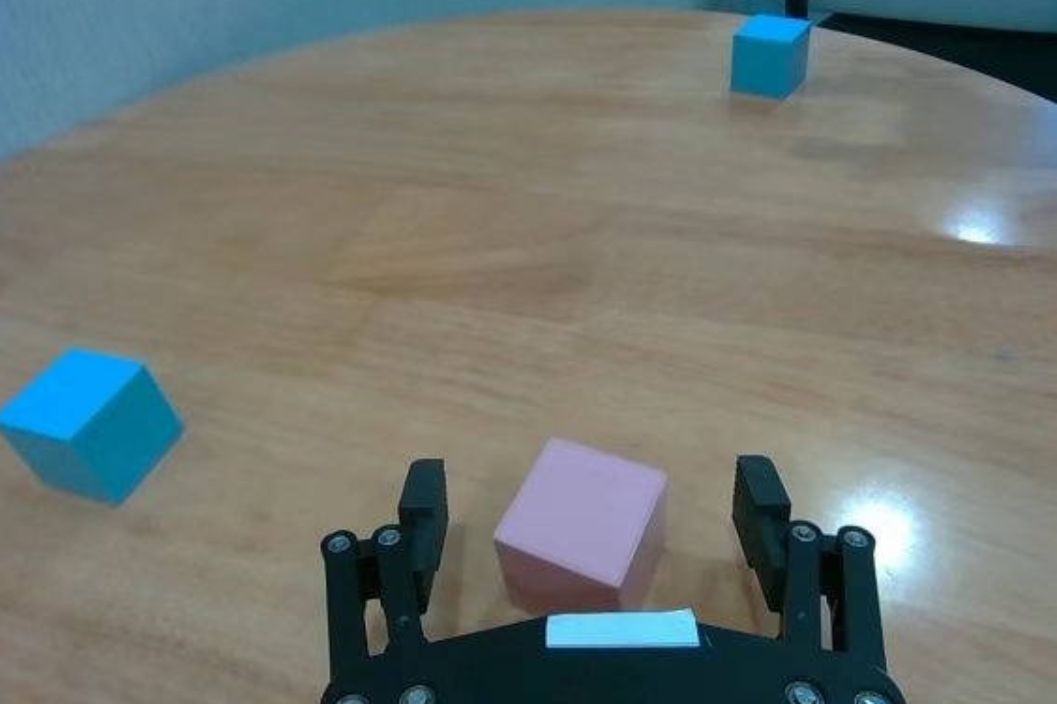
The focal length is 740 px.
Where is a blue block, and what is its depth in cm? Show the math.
Location: (92, 425)
Endpoints: (38, 476), (151, 375)
Size in pixels = √((151 − 38)² + (476 − 375)²) = 152 px
True size ≈ 4.3 cm
Distance from the camera = focal length × true size ÷ size in pixels = 740 × 4.3 ÷ 152 = 20.9 cm
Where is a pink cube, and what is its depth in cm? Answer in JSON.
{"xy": [580, 534], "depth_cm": 15.6}
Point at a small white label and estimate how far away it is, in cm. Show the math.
Location: (610, 628)
Endpoints: (546, 628), (696, 628)
Size in pixels = 696 − 546 = 150 px
True size ≈ 2.2 cm
Distance from the camera = focal length × true size ÷ size in pixels = 740 × 2.2 ÷ 150 = 10.9 cm
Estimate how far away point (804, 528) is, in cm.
14.7
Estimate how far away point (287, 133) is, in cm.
39.4
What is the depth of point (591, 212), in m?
0.308
